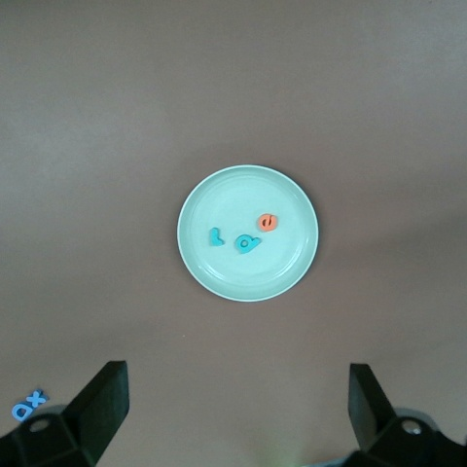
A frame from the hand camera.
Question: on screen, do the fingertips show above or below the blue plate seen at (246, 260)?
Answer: The fingertips appear below the blue plate seen at (246, 260) in the photo.

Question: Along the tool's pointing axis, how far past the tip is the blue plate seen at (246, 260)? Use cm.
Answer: Something like 40.0 cm.

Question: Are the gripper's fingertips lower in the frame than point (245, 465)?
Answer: No.

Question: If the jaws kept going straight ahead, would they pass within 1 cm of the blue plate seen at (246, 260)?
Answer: no

